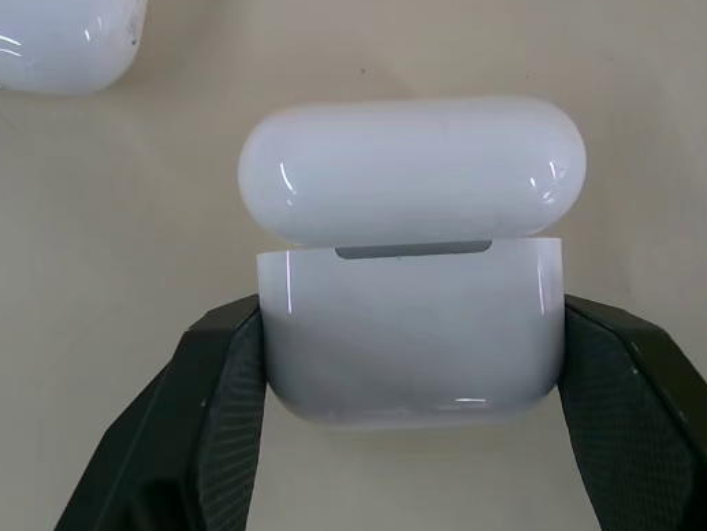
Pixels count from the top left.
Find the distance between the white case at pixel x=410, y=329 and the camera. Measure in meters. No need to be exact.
It's 0.08 m away.

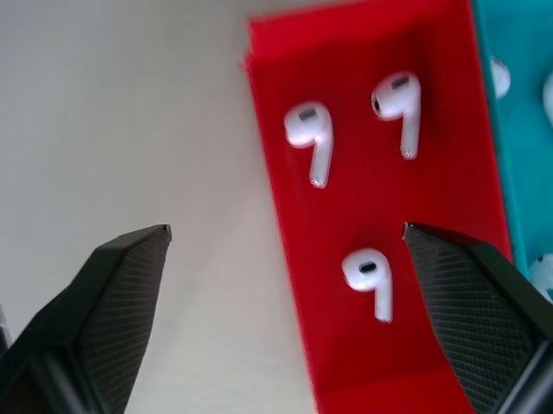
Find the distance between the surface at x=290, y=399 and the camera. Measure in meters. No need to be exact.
It's 0.19 m away.

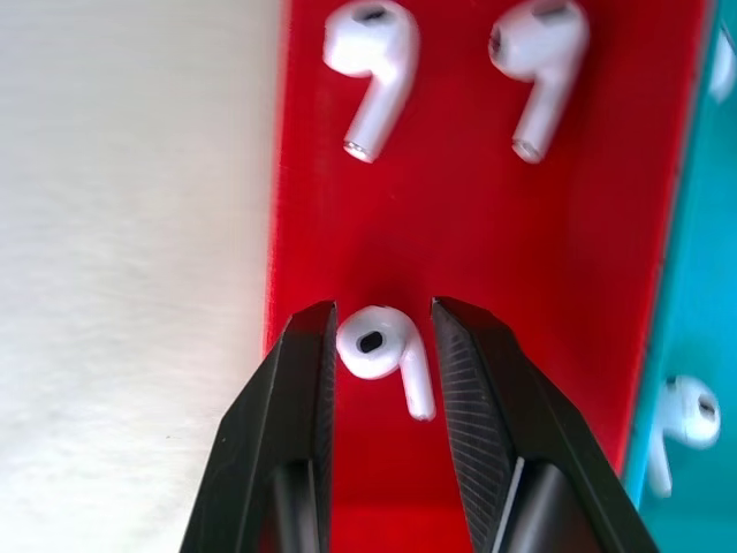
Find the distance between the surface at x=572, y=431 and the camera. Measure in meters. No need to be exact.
It's 0.06 m away.

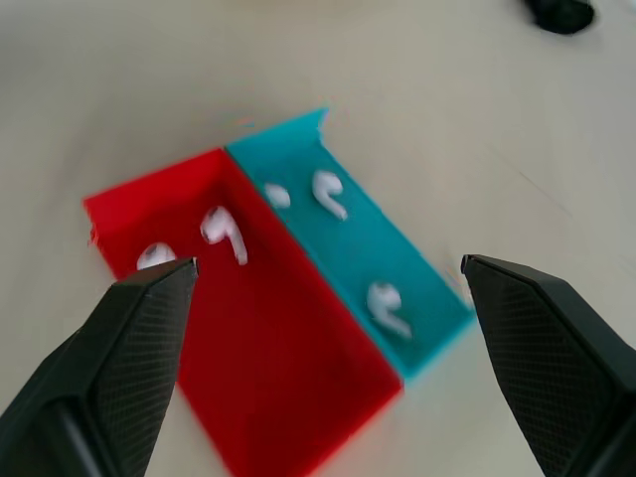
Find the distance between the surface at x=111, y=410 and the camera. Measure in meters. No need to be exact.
It's 0.06 m away.

